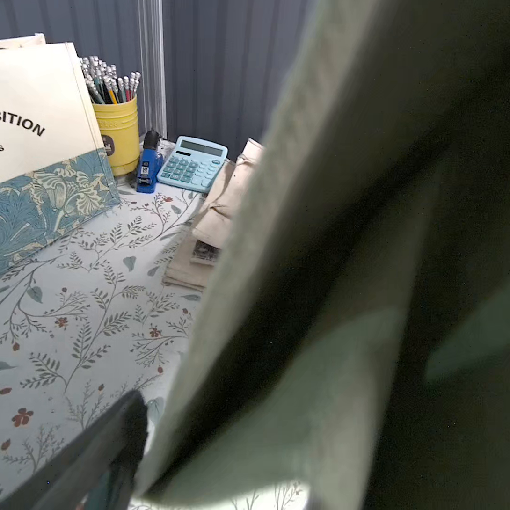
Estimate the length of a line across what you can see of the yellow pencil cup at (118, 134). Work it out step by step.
Actual size ~ 12.5 cm
Edges: (114, 104), (124, 173)
Size in the image = sqrt((124 - 114)**2 + (173 - 104)**2) = 70 px
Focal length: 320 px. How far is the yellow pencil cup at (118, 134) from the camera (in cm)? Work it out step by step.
Distance from the camera = focal length * actual size / size in the image = 320 * 12.5 / 70 = 57.1 cm
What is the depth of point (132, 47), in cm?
70.7
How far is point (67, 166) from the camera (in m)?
0.50
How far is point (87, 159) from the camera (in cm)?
52.2
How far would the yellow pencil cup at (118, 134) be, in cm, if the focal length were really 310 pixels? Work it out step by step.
Distance from the camera = focal length * actual size / size in the image = 310 * 12.5 / 70 = 55.4 cm
